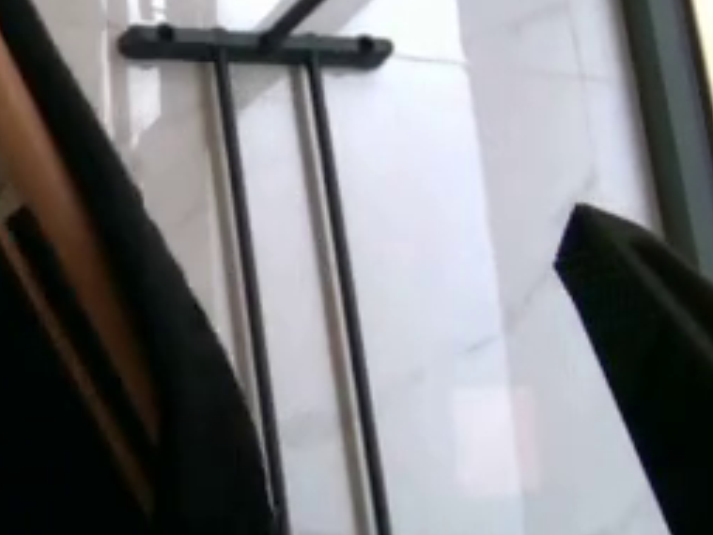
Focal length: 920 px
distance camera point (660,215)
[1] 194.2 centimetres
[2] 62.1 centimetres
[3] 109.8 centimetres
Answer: [3]
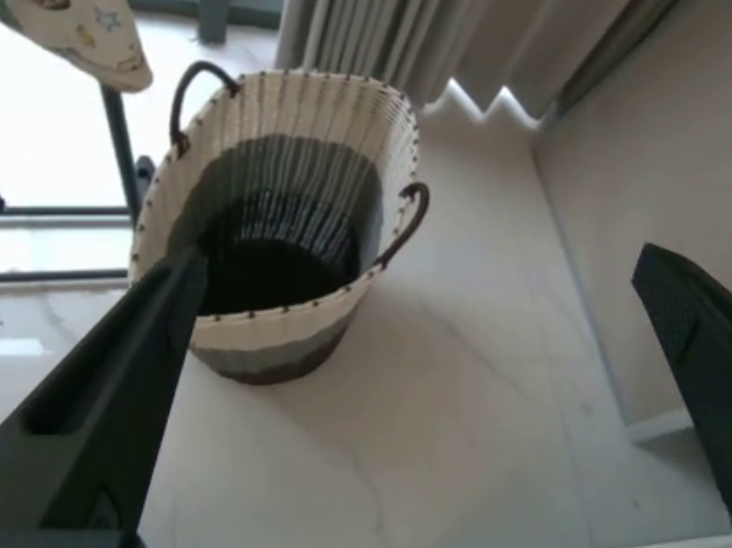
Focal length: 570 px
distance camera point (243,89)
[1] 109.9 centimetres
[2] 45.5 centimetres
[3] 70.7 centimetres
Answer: [1]
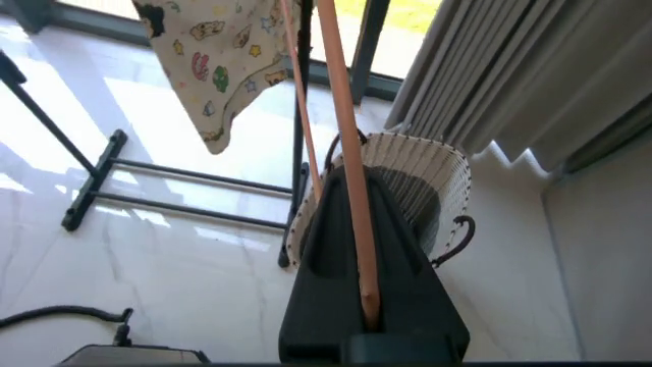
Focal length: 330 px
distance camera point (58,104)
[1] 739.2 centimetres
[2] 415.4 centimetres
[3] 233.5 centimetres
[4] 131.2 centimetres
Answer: [4]
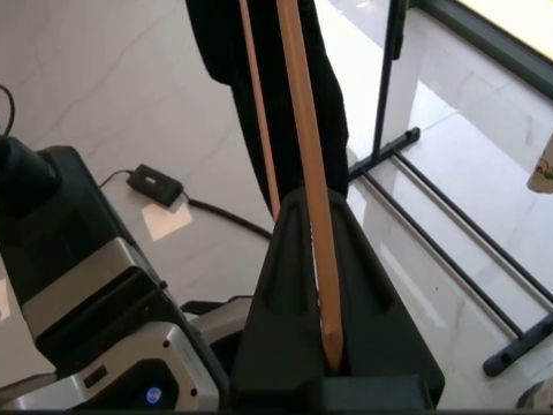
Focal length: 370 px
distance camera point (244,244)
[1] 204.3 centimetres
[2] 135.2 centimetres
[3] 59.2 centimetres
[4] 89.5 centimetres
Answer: [2]
